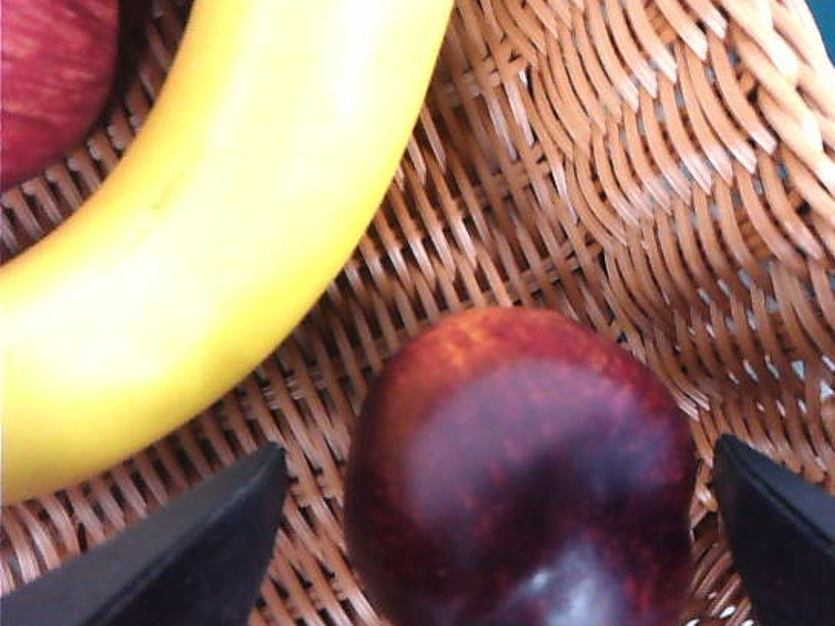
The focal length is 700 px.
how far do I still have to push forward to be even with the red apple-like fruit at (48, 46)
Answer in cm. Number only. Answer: 1.3
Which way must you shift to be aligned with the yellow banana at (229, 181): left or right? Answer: left
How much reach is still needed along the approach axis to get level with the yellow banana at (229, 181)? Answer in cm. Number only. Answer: 0.6
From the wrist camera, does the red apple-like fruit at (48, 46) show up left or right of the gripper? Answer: left
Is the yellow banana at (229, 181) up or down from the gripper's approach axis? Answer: up
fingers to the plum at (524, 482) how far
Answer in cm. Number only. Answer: 2.5
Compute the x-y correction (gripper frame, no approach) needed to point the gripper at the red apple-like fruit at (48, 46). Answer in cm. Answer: 7.3 to the left / 6.8 up
